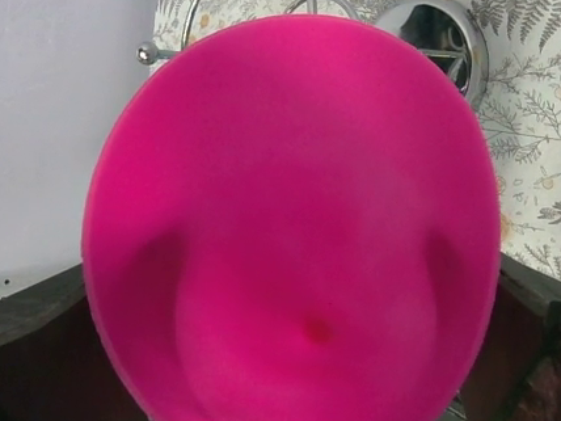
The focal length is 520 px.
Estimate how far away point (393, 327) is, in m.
0.098
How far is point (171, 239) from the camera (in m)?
0.103
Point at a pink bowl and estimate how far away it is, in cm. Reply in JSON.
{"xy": [291, 227], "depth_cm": 10.8}
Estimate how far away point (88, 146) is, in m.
0.924
